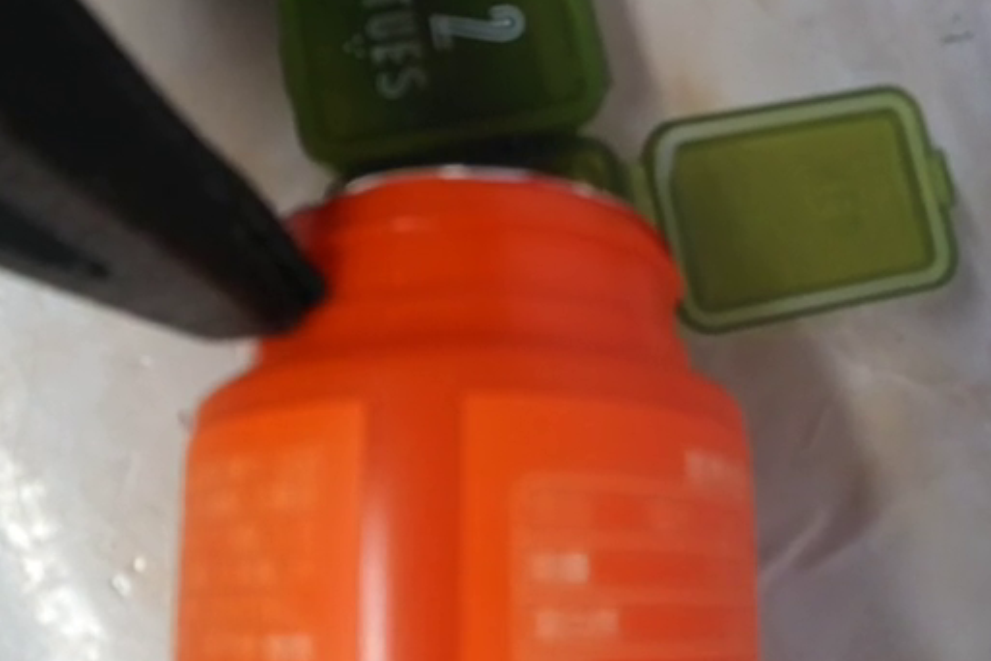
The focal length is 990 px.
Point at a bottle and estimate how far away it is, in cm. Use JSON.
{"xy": [468, 538], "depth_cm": 6.4}
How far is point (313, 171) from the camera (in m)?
0.146
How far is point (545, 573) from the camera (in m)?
0.064
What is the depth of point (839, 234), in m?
0.126
